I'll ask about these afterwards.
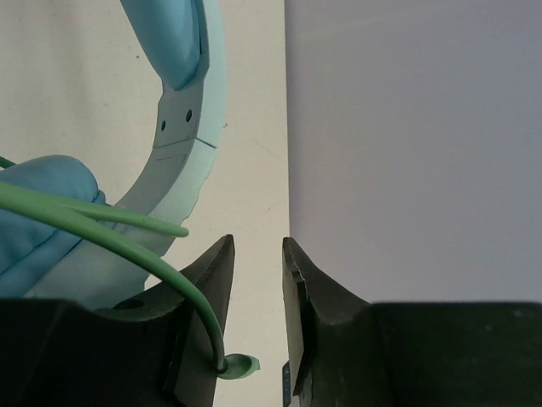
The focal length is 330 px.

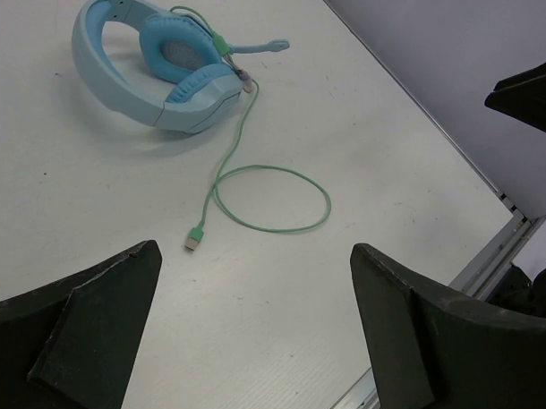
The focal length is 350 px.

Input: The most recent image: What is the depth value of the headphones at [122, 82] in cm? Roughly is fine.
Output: 36 cm
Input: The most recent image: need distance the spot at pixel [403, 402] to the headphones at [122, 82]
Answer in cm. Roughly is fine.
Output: 38 cm
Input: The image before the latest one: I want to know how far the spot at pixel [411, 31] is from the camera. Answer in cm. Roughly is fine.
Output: 49 cm
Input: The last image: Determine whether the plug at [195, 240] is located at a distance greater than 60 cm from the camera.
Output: no
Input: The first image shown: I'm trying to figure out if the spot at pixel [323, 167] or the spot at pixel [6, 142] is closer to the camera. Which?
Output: the spot at pixel [6, 142]
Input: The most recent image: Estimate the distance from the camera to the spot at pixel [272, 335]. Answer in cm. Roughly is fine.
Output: 40 cm
